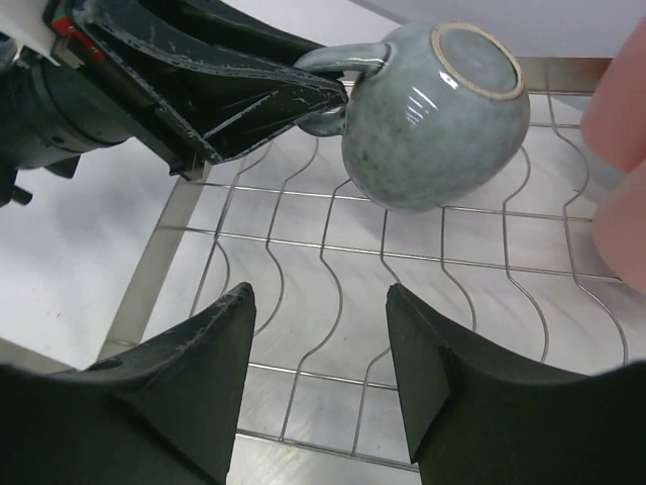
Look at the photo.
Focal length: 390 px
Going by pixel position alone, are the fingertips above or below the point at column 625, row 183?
below
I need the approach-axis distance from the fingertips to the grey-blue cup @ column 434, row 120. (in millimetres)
89
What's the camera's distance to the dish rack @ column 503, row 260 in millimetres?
292
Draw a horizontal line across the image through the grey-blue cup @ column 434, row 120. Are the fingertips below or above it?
below
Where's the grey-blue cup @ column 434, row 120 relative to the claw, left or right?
right
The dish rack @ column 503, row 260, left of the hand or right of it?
right
